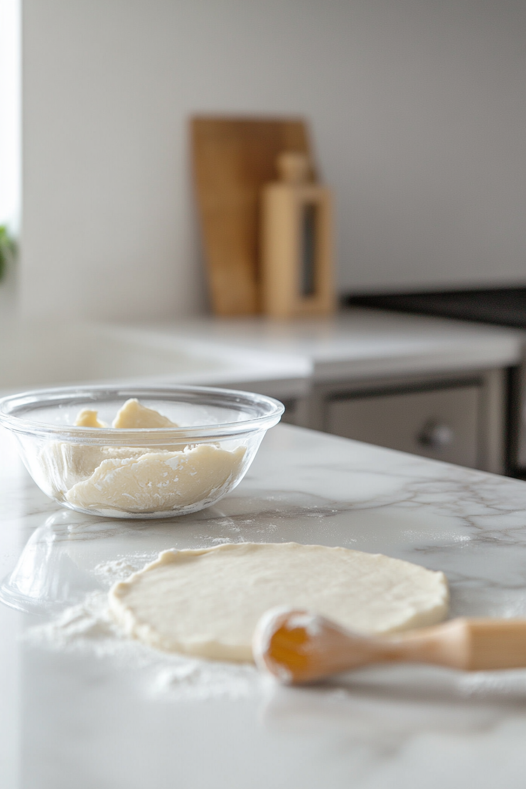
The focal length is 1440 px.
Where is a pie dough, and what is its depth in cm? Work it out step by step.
Position in the image: (263, 583)
Opposite edges: (111, 602), (445, 585)
Apparent size = sqrt((445 - 111)^2 + (602 - 585)^2) = 334 px
Real size: about 26.2 cm
Distance from the camera = focal length * real size / apparent size = 1440 * 26.2 / 334 = 113.0 cm
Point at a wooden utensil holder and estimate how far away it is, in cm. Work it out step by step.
Position in the image: (296, 243)
Opposite edges: (293, 153), (298, 316)
Apparent size = sqrt((298 - 293)^2 + (316 - 153)^2) = 163 px
Real size: about 30.9 cm
Distance from the camera = focal length * real size / apparent size = 1440 * 30.9 / 163 = 273.0 cm
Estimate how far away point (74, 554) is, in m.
1.211
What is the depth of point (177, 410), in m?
1.445
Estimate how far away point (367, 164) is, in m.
2.968
